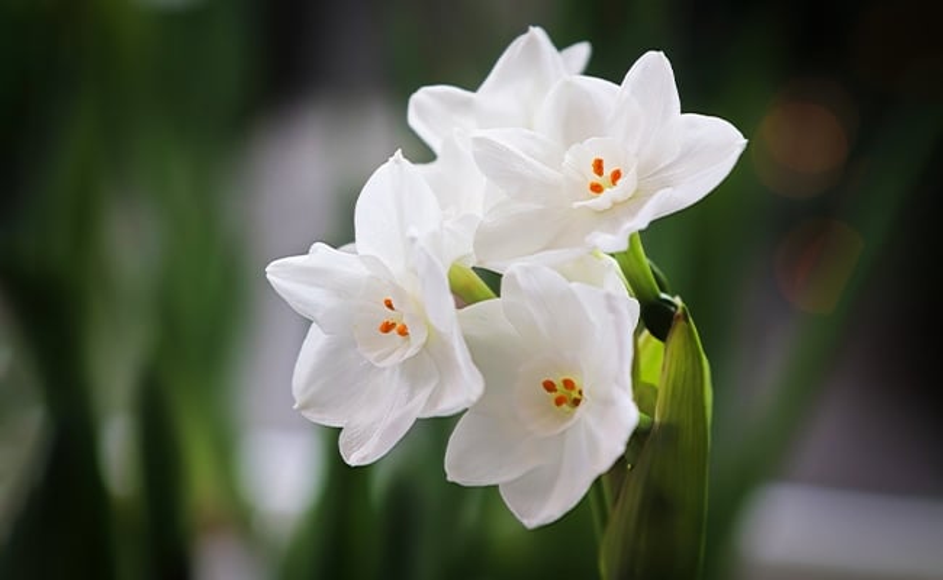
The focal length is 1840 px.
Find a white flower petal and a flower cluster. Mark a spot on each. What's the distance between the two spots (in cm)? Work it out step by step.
White flower petal: at (446, 344), depth ≈ 21.2 cm
Flower cluster: at (546, 250), depth ≈ 21.2 cm
Offset across the image ≈ 1.6 cm
Depth offset = 21.2 - 21.2 = 0.0 cm
Straight-line distance = sqrt(offset across the image^2 + depth offset^2) = sqrt(1.6^2 + 0.0^2) = 1.6 cm
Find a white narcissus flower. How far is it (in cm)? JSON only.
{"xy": [380, 321], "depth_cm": 22.1}
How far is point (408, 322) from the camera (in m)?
0.215
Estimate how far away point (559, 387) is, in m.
0.212
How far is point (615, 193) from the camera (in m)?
0.213
